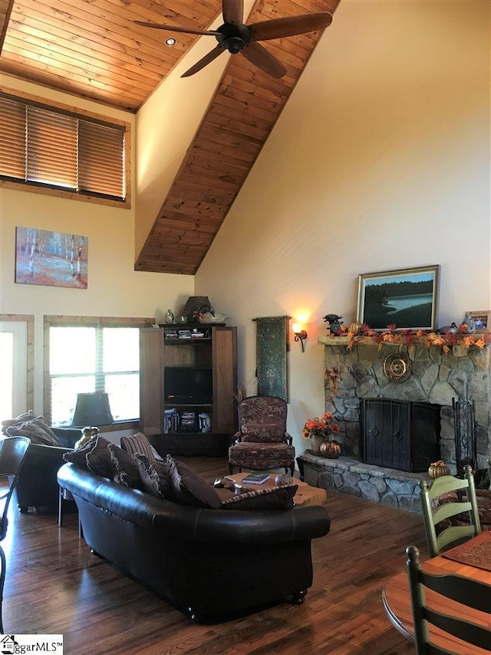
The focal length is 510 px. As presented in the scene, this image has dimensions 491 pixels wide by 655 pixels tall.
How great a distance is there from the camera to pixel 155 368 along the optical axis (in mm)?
7762

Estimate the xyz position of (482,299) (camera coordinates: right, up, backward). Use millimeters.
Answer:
(2294, 275, -4895)

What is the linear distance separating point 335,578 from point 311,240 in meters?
4.27

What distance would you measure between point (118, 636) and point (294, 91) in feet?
21.4

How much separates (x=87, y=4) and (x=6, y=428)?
4733 mm

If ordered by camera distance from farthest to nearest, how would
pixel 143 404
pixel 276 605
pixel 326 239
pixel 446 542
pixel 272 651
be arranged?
pixel 143 404
pixel 326 239
pixel 276 605
pixel 272 651
pixel 446 542

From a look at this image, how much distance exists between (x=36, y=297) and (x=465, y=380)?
5.50 metres

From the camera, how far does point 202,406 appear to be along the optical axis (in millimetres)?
7879

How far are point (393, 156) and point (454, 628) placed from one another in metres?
5.26

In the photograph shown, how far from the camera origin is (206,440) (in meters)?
7.73

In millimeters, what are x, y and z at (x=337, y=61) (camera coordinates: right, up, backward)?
(1143, 3319, -6297)

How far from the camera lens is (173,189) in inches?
283

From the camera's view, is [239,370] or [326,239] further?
[239,370]

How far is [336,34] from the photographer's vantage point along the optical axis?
6277 mm

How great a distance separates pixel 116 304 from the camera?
7754 mm

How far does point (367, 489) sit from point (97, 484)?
3.05m

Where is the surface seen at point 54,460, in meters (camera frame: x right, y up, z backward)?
(-1.87, -1.31, -4.96)

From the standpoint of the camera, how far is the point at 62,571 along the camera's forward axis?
3754 mm

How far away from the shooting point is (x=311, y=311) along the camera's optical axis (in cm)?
666

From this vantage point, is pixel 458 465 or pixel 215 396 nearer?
pixel 458 465

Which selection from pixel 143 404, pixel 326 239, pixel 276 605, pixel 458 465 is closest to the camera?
pixel 276 605

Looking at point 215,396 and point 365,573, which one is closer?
point 365,573

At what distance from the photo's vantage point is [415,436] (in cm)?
525
